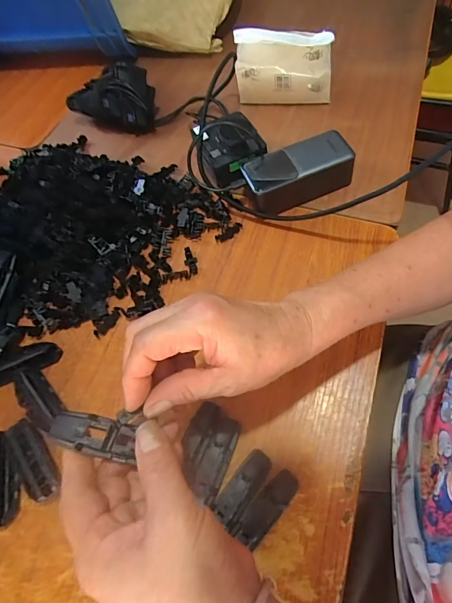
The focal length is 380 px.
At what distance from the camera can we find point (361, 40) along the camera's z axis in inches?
21.32

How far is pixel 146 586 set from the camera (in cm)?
22.9

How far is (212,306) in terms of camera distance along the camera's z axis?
0.256 meters

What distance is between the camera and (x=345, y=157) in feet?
1.302

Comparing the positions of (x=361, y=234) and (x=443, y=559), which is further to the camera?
(x=361, y=234)

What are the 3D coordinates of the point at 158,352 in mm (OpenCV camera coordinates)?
(-38, 27, 258)

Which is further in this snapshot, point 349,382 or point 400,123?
point 400,123

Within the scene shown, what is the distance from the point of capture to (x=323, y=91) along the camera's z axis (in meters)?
0.481

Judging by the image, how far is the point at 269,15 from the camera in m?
0.694

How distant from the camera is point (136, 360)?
261mm

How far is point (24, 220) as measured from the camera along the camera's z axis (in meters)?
0.455

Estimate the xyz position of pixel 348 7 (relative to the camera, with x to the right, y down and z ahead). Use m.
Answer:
(0.247, -0.604, 0.649)

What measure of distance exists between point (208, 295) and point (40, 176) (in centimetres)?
35.3

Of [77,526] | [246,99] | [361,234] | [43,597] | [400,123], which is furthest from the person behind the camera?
[246,99]

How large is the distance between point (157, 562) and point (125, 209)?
0.335 meters

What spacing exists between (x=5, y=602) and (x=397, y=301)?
1.232 ft

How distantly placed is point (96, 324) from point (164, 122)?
1.011ft

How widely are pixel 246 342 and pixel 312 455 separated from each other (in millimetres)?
155

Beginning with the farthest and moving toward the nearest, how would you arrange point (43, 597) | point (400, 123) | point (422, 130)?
1. point (422, 130)
2. point (400, 123)
3. point (43, 597)

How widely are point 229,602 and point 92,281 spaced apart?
314mm

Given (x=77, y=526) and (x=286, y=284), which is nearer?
(x=77, y=526)

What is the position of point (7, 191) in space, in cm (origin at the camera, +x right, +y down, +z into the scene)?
(-25.5, -14.4, 50.5)

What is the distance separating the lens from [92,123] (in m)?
0.560
